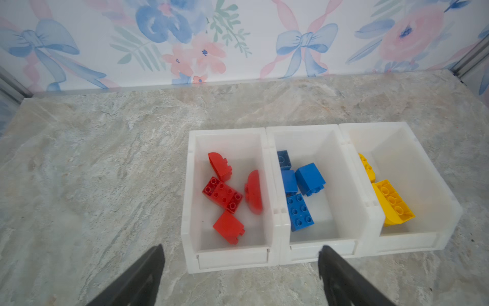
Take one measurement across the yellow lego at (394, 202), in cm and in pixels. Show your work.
Physical span ≈ 6.9 cm
Edge pixels: (388, 180), (400, 223)
Span in pixels = √((400 - 388)² + (223 - 180)²) = 45 px
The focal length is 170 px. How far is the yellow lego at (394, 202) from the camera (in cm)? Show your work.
Depth = focal length · physical span / span in pixels = 170 · 6.9 / 45 = 26.1 cm
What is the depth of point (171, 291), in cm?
23.9
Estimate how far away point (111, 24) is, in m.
0.335
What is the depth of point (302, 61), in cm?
44.8
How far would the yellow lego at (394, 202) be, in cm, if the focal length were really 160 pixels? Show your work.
Depth = focal length · physical span / span in pixels = 160 · 6.9 / 45 = 24.5 cm
